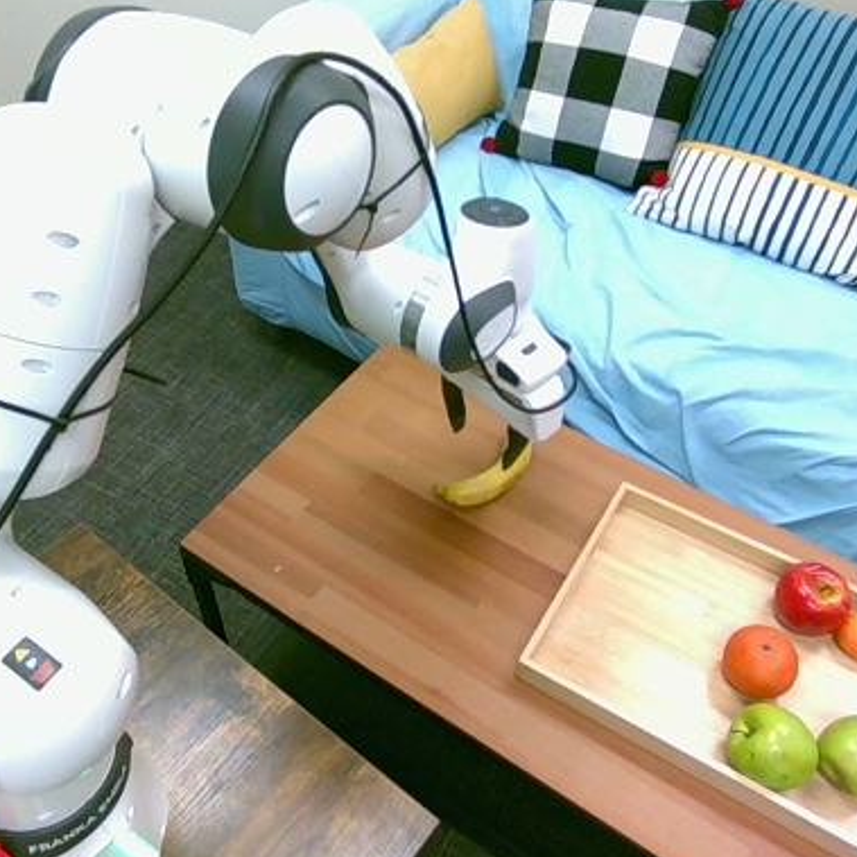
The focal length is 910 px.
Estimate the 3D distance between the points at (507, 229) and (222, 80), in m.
0.435
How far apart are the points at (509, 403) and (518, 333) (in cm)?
8.9
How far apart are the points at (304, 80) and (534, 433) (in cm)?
58.7
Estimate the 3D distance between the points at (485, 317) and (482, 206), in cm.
12.0
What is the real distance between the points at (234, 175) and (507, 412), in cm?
60.5
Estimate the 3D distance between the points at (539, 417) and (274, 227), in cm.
55.8
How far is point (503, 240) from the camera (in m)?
0.870
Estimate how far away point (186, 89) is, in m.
0.492
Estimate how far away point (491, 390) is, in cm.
102.7
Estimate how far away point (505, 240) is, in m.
0.871
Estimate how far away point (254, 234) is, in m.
0.489
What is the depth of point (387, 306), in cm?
87.9
